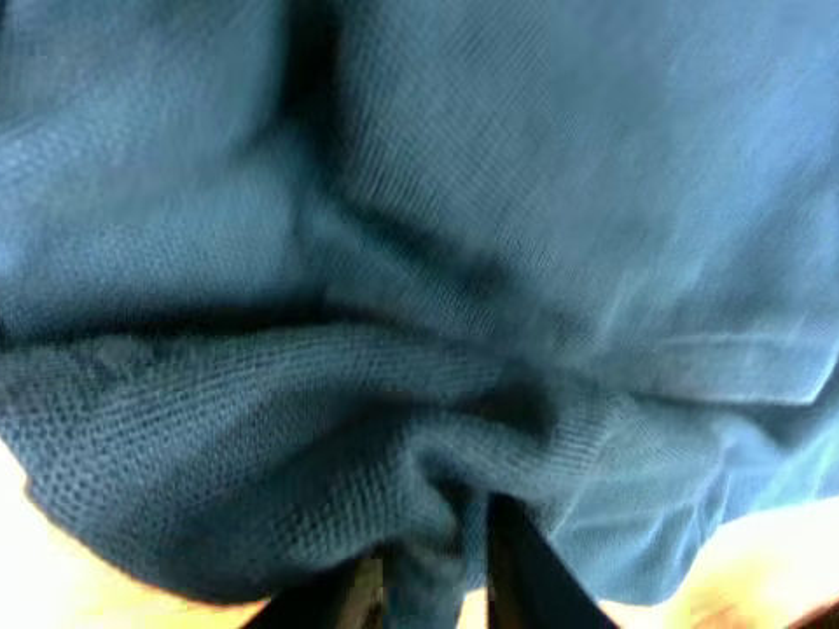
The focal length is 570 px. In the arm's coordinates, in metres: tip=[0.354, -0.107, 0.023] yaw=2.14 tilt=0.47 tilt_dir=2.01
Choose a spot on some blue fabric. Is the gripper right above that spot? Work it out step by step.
Blue fabric: pixel (439, 526)
Where the gripper would land: (434, 516)
Gap right in the image: about -0.001 m
Gap up in the image: about -0.001 m
Image right, in the arm's axes = (cos(yaw), sin(yaw)) = (cos(2.14), sin(2.14)) = (-0.539, 0.842)
Image up, in the arm's axes = (-sin(yaw), cos(yaw)) = (-0.842, -0.539)
Move = gap right * image right + gap up * image up = -0.001 * (-0.539, 0.842) + (-0.001) * (-0.842, -0.539) = (0.001, 0.000) m
New position = tip + move = (0.354, -0.107) + (0.001, 0.000) = (0.355, -0.107) m
Distance to move = sqrt(0.001^2 + 0.000^2) = 0.001 m
Lined up (within 0.02 m)? 0.001 < 0.02, so yes
